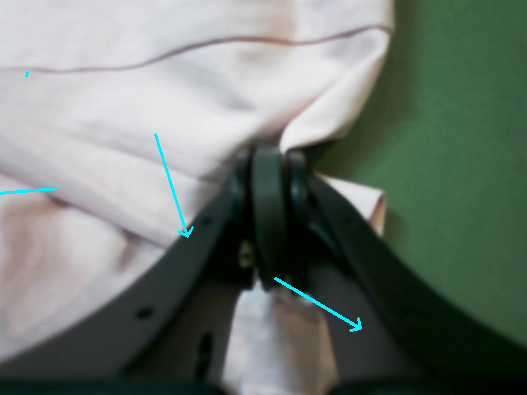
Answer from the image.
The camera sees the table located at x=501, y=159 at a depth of 109 mm.
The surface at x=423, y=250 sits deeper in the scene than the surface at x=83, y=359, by 63 mm.
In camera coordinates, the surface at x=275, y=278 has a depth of 95 mm.
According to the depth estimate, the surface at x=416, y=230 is 113 mm from the camera.
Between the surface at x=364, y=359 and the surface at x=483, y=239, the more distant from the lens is the surface at x=483, y=239.
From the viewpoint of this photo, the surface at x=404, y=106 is 111 mm away.
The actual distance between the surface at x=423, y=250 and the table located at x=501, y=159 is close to 40 mm.
